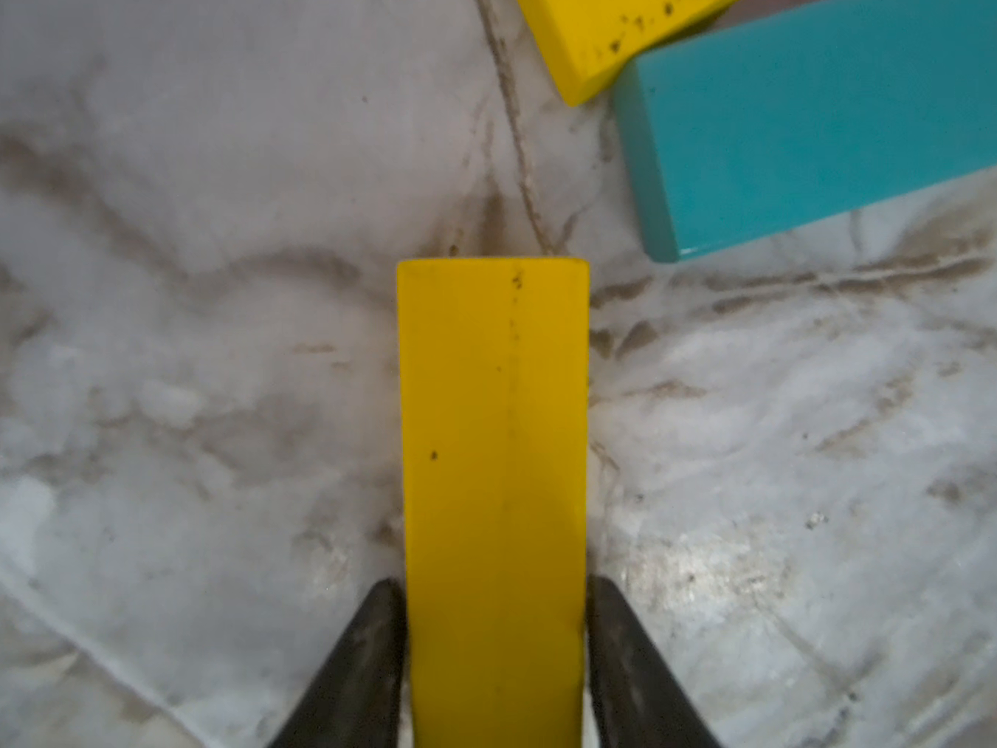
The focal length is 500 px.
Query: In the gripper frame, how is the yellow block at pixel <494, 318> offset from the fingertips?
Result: 0.1 centimetres left / 5.4 centimetres up / 0.6 centimetres forward.
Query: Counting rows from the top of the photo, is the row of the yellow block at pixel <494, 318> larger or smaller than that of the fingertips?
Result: Smaller.
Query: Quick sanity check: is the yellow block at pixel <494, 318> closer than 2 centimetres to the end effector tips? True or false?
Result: False.
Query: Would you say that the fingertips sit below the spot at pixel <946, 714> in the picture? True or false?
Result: False.
